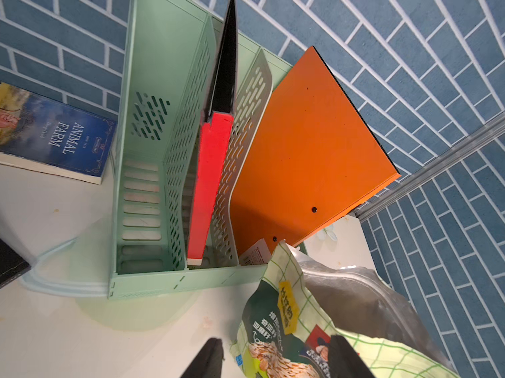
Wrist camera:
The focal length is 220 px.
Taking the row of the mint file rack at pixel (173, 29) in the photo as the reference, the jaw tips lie below it.
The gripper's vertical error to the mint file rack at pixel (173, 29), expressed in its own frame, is 6 inches up.
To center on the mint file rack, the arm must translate left.
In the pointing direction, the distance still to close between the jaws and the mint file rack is 13 inches.
